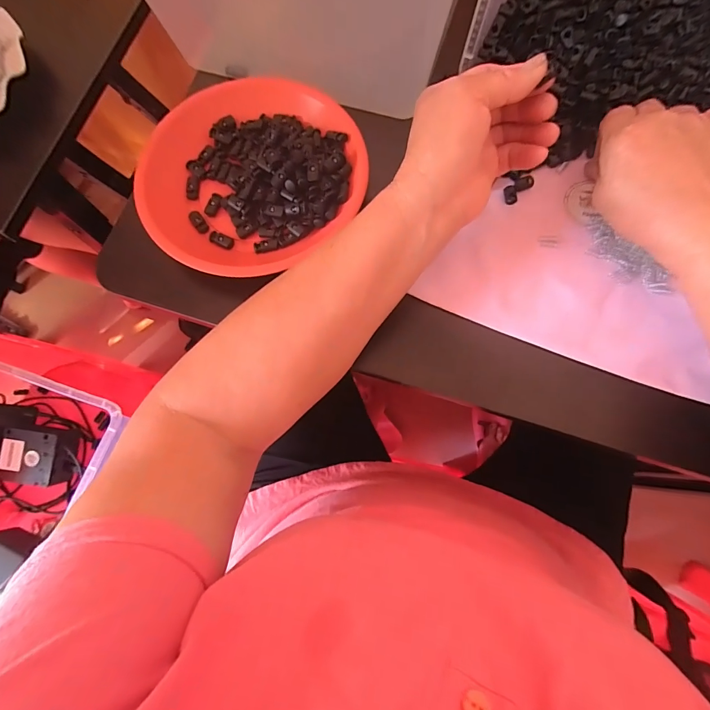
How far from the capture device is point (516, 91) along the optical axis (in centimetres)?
24.6

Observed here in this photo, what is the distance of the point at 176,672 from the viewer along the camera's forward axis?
0.142 metres

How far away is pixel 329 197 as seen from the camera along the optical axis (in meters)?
0.318

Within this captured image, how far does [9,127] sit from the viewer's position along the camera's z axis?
37.3 cm

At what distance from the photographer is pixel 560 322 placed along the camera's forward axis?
0.303 m

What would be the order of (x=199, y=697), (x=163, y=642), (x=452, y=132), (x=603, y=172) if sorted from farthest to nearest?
(x=603, y=172), (x=452, y=132), (x=163, y=642), (x=199, y=697)

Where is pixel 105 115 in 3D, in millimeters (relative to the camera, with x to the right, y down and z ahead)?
(-610, -586, 923)

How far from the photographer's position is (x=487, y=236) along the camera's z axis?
0.325 meters

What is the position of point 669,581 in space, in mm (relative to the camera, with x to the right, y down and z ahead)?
(762, 548, 913)

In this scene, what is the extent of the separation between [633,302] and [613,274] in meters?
0.028

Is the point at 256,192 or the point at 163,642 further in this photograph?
the point at 256,192

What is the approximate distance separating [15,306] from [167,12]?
3.860 feet

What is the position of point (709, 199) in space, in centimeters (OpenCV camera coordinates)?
(22.3, -9.8, 23.8)

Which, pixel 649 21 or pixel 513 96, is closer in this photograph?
pixel 513 96

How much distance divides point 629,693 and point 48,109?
25.49 inches

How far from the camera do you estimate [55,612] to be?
15.0 centimetres

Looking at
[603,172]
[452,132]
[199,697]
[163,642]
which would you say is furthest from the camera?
[603,172]

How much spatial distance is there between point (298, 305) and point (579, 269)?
0.783 ft

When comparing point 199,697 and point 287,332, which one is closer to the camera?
point 199,697

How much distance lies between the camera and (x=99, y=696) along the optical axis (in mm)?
135

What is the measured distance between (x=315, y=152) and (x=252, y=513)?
366 millimetres

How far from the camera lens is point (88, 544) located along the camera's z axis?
0.175m

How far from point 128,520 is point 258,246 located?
0.224 meters
